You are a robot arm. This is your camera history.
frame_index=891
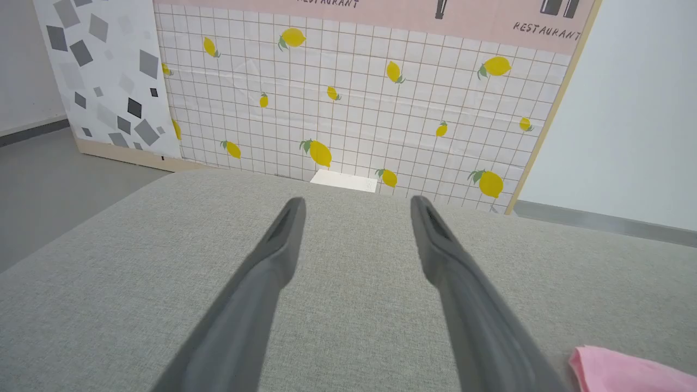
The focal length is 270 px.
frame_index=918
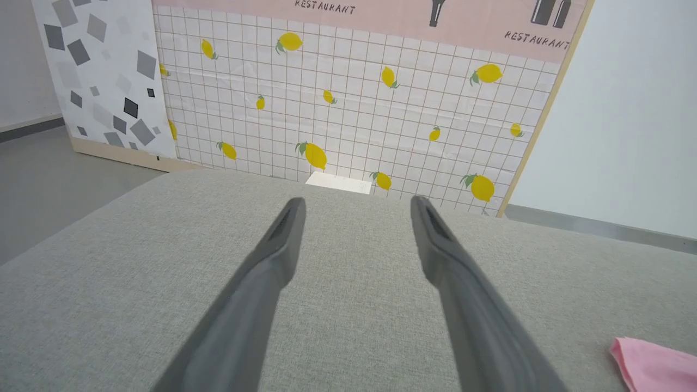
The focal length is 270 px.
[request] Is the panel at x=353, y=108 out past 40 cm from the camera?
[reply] Yes
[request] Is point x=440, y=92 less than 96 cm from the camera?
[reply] Yes
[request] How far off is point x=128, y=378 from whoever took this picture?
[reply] Approximately 17.2 cm
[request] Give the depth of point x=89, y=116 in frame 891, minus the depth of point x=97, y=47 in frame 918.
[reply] 13.6 cm
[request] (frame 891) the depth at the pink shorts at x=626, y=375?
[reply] Approximately 18.5 cm
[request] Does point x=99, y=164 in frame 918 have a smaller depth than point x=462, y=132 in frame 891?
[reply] No
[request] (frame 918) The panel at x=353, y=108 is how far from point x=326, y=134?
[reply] Approximately 12.1 cm
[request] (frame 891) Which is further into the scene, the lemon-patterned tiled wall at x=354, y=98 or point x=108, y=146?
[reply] Point x=108, y=146
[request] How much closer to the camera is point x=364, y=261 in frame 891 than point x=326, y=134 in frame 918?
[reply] 58.9 cm
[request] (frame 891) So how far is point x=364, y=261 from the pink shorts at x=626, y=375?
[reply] Approximately 22.3 cm
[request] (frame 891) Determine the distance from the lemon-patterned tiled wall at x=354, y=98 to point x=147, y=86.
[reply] Approximately 70.1 cm
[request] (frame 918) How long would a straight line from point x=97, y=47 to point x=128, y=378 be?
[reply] Approximately 113.1 cm
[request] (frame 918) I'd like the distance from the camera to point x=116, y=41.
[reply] Approximately 83.8 cm
